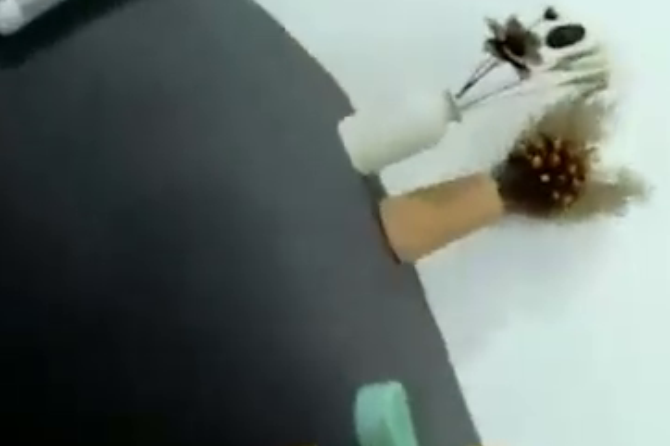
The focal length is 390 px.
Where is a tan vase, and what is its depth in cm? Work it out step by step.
Location: (430, 217)
Edges: (429, 185), (455, 239)
Apparent size = √((455 − 429)² + (239 − 185)²) = 60 px
True size ≈ 6.8 cm
Depth = focal length × true size ÷ apparent size = 390 × 6.8 ÷ 60 = 44.2 cm
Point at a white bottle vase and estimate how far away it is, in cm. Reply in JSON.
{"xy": [380, 136], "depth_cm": 40.6}
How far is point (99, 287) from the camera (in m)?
0.073
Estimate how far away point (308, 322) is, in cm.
18.2
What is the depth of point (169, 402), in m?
0.083
